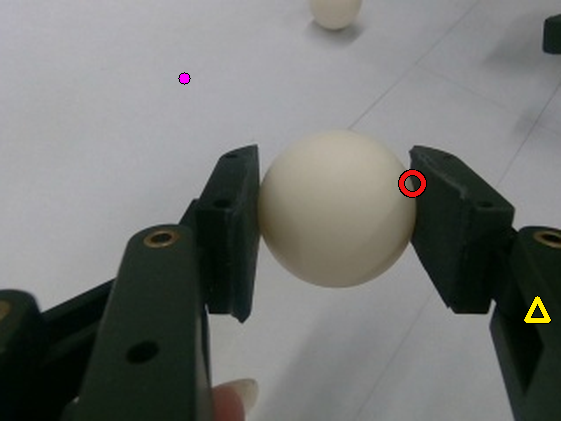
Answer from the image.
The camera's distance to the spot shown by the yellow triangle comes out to 62 millimeters.
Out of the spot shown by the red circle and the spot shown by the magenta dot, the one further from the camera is the spot shown by the magenta dot.
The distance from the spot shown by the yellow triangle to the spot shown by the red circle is 54 millimeters.
